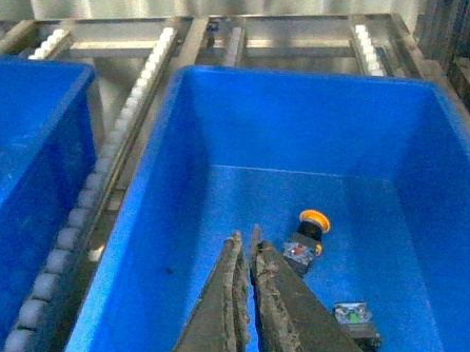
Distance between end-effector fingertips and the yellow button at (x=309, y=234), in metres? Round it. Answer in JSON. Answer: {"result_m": 0.44}
